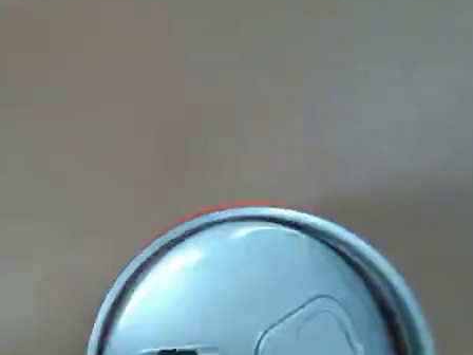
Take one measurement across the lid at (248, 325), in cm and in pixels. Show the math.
Actual span: about 13.5 cm
Edge pixels: (103, 303), (395, 348)
Span in the image = sqrt((395 - 103)^2 + (348 - 303)^2) = 295 px
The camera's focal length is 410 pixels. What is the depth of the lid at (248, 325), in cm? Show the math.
Distance = focal length * actual span / span in the image = 410 * 13.5 / 295 = 18.8 cm
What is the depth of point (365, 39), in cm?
40.5
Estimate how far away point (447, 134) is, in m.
0.39
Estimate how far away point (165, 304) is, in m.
0.18
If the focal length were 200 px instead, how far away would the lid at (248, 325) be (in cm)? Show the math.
Distance = focal length * actual span / span in the image = 200 * 13.5 / 295 = 9.2 cm
